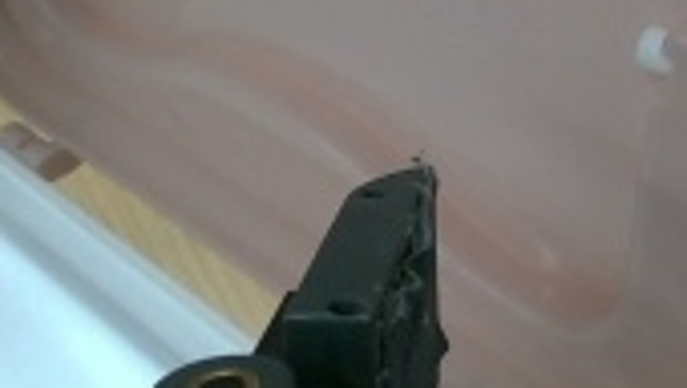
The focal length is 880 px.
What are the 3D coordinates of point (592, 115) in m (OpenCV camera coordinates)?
(0.040, -0.013, 0.136)

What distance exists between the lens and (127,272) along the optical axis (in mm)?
244

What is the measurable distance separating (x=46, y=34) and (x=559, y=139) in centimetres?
15.0

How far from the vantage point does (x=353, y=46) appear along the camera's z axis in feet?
0.590

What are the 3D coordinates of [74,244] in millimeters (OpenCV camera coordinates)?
(-69, 13, 253)

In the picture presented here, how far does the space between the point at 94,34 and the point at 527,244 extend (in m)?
0.130

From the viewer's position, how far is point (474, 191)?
6.71 inches

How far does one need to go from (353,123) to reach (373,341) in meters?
0.117

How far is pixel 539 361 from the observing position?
161mm

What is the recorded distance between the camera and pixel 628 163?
134 mm

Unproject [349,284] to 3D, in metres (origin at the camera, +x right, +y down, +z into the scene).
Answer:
(0.001, 0.008, 0.079)

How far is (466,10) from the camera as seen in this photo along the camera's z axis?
0.150 metres

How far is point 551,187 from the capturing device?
0.157 metres

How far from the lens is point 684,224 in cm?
11.0

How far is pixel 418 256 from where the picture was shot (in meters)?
0.091

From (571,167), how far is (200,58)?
0.101m

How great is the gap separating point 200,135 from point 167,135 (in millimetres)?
10
